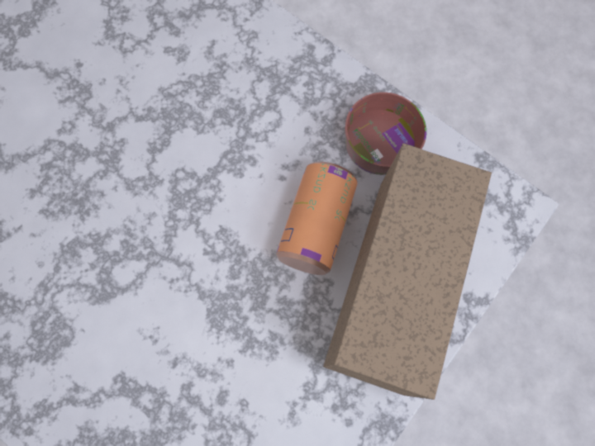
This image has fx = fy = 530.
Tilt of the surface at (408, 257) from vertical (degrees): 90
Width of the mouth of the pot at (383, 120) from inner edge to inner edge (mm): 97
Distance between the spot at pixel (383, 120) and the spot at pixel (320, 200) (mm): 170
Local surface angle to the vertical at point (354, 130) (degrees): 90
